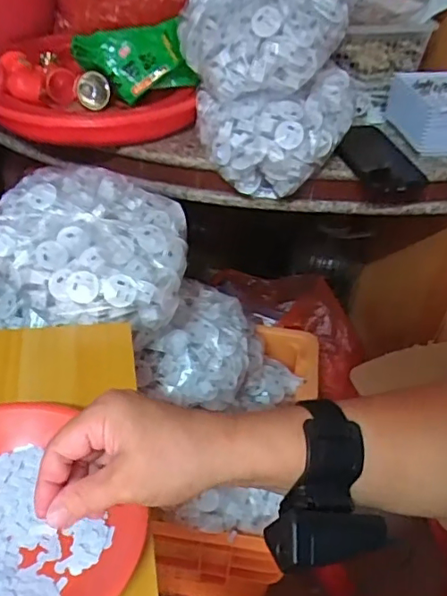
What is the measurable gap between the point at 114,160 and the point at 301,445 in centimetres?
56.4

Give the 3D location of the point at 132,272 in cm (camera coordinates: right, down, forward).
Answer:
(-9.4, -2.4, 55.4)

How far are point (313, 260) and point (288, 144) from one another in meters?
0.50

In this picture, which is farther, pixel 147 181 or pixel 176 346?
pixel 147 181

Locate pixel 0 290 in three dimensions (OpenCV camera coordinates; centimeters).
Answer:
(-26.2, -0.7, 62.4)

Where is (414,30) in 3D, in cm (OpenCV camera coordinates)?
(27.6, -38.4, 85.3)

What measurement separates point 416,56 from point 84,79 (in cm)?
50.6

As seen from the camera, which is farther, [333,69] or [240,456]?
[333,69]

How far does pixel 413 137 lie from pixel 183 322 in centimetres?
39.5

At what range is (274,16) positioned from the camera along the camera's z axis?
24.66 inches

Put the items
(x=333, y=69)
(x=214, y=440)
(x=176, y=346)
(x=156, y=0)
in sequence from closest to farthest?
1. (x=214, y=440)
2. (x=176, y=346)
3. (x=333, y=69)
4. (x=156, y=0)

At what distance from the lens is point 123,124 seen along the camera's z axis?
69.6 centimetres

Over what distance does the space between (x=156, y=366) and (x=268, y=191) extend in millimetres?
267

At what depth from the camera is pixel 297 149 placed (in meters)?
0.66

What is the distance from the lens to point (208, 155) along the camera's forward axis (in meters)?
0.71

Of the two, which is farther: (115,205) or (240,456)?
(115,205)

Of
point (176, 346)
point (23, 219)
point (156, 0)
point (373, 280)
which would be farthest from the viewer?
point (373, 280)

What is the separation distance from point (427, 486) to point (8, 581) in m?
0.28

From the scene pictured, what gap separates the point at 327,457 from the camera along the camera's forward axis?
31.2 centimetres

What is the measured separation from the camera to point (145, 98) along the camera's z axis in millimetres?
783

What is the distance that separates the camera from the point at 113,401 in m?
0.32

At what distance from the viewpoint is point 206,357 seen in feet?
2.17

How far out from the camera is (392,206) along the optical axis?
2.509ft
